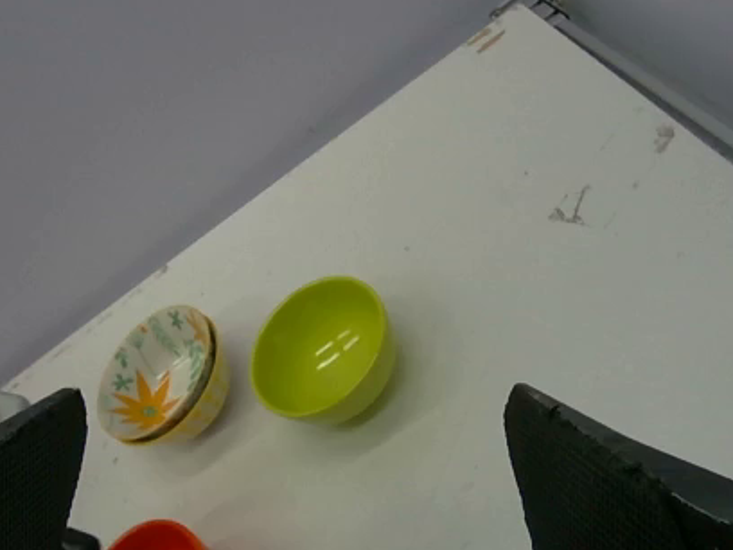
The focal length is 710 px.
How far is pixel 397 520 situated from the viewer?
446 millimetres

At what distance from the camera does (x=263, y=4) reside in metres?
0.639

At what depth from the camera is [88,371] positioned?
71.0cm

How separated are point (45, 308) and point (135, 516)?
30.4 centimetres

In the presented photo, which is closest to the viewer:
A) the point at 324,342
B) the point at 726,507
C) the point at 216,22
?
the point at 726,507

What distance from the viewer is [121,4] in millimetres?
597

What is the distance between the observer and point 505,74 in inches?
25.13

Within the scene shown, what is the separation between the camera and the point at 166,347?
0.600m

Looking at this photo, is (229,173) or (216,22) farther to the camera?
(229,173)

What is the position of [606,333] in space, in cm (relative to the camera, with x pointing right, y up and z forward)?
(14.8, -3.7, 45.1)

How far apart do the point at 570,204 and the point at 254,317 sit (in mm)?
280

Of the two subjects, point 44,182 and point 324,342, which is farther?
point 44,182

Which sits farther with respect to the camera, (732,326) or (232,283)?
(232,283)

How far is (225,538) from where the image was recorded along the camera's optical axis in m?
0.502

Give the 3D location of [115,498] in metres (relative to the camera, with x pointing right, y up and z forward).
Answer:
(-0.216, -0.193, 0.583)

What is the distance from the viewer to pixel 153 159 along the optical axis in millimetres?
693

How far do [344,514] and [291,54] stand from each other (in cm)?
42.9

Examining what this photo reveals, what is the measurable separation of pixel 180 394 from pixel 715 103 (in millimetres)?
468

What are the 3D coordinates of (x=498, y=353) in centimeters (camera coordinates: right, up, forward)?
(8.7, -5.3, 48.0)

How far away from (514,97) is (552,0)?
152 mm

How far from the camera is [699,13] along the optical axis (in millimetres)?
496

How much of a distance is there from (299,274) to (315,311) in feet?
0.344

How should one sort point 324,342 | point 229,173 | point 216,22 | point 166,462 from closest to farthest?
point 324,342
point 166,462
point 216,22
point 229,173
